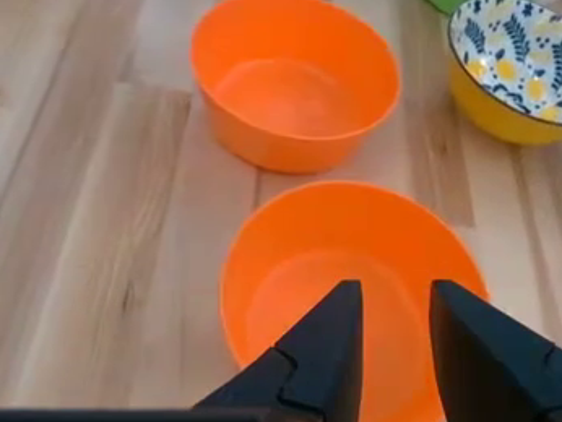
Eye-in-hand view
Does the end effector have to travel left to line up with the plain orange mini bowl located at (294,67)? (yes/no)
Yes.
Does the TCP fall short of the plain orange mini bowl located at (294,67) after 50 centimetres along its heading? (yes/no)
No.
